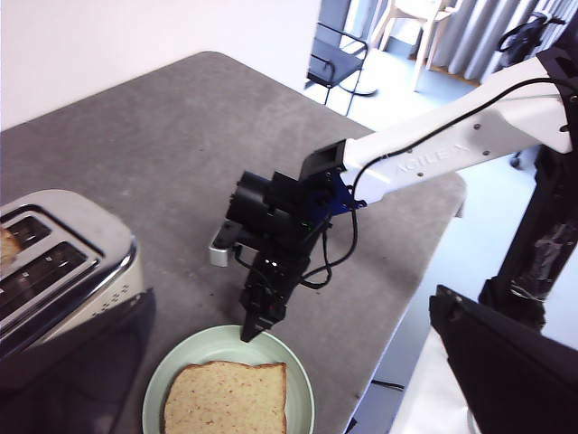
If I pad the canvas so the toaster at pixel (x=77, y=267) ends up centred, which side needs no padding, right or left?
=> right
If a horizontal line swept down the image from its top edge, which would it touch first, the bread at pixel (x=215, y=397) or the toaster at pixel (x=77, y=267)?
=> the toaster
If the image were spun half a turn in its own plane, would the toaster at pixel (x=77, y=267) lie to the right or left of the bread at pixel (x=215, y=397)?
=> right
